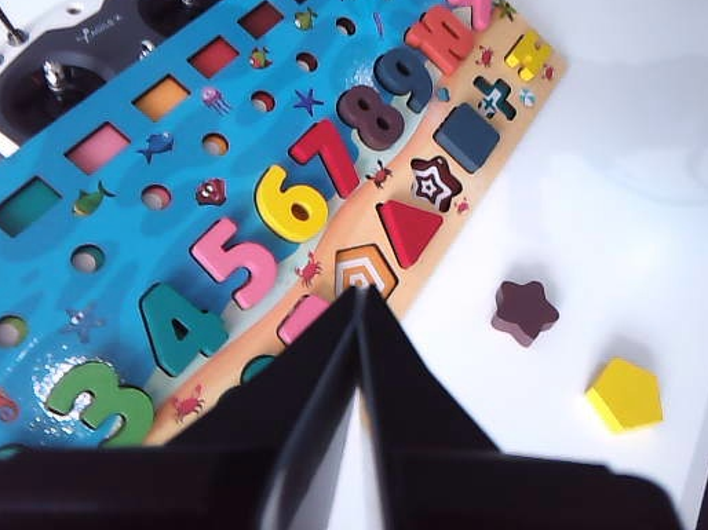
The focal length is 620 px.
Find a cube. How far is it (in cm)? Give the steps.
Location: (469, 136)
Endpoints: (446, 118), (488, 157)
Apparent size = √((488 - 446)² + (157 - 118)²) = 57 px
Real size ≈ 3.3 cm
Distance = focal length × real size / apparent size = 620 × 3.3 / 57 = 35.9 cm
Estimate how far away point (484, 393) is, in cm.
30.1
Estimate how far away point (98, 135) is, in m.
0.27
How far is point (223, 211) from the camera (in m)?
0.28
